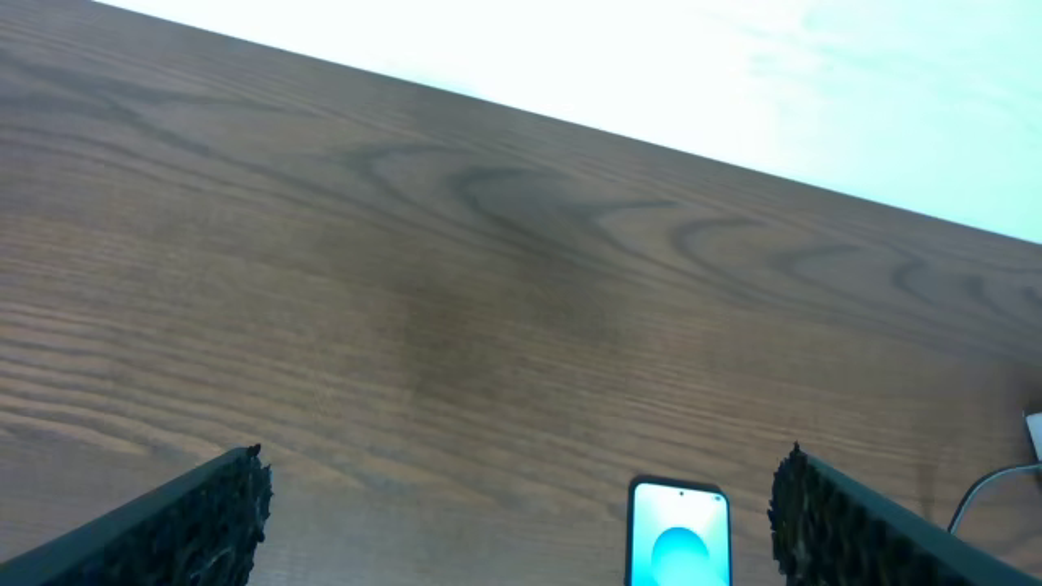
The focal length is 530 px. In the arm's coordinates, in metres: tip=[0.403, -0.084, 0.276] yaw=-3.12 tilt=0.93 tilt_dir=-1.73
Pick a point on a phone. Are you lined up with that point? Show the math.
Phone: pixel (678, 531)
Going straight down, the gripper lands at: (418, 528)
Error right in the image ≈ 0.180 m
Error up in the image ≈ 0.000 m
Image right, in the arm's axes = (cos(yaw), sin(yaw)) = (cos(-3.12), sin(-3.12)) = (-1.000, -0.022)
Image up, in the arm's axes = (-sin(yaw), cos(yaw)) = (0.022, -1.000)
Move = error right * image right + error up * image up = 0.180 * (-1.000, -0.022) + 0.000 * (0.022, -1.000) = (-0.180, -0.004) m
Goal = tip + move = (0.403, -0.084) + (-0.180, -0.004) = (0.223, -0.088) m
Length of the move = sqrt((-0.180)^2 + (-0.004)^2) = 0.180 m
Lined up (within 0.02 m)? 0.180 >= 0.02, so no
